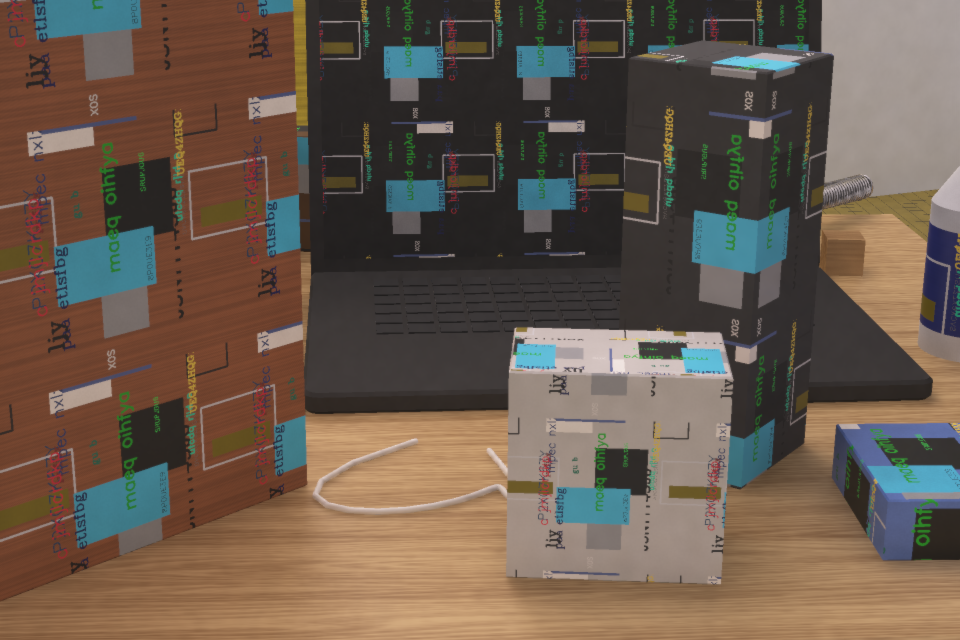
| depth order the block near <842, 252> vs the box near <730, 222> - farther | the block |
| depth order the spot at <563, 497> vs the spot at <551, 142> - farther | the spot at <551, 142> |
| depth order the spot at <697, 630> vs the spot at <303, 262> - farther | the spot at <303, 262> |
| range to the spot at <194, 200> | 26 in |
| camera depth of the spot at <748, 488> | 30 in |
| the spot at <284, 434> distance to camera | 29 in |
